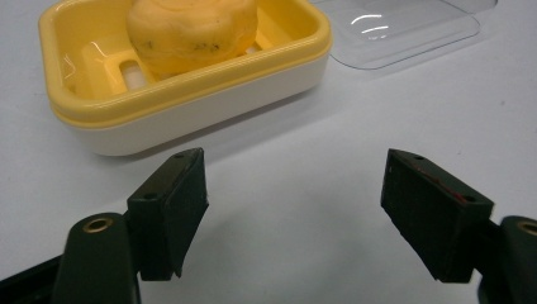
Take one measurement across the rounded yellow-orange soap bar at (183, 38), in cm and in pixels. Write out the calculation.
True size ≈ 6.0 cm
Edges: (129, 38), (253, 38)
Apparent size = 253 - 129 = 124 px
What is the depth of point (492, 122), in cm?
14.9
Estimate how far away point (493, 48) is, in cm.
19.0
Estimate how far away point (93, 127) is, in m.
0.10
